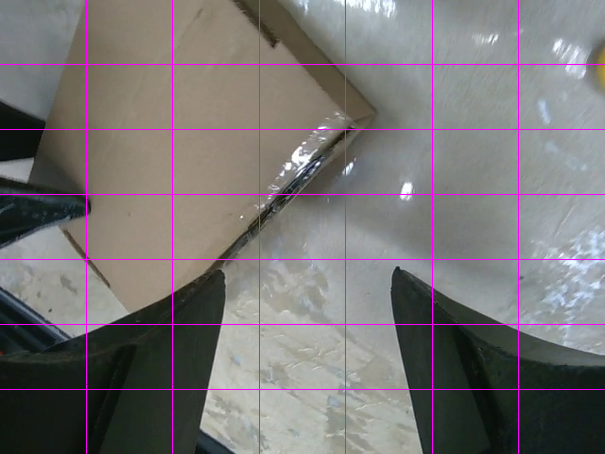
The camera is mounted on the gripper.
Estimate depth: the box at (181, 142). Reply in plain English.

It's 17.4 centimetres away.

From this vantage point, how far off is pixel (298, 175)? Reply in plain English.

Somewhere near 15.2 centimetres.

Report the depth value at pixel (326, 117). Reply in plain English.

Roughly 13.8 centimetres from the viewpoint.

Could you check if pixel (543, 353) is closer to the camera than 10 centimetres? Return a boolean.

true

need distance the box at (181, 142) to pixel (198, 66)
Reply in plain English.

I'd say 3.6 centimetres.

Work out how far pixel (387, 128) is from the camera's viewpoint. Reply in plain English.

16.4 centimetres from the camera.

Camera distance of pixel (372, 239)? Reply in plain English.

The depth is 18.7 centimetres.

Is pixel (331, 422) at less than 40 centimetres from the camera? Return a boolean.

true

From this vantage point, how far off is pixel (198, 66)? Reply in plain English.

Around 15.6 centimetres.

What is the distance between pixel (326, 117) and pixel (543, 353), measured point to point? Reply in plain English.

The distance is about 10.3 centimetres.

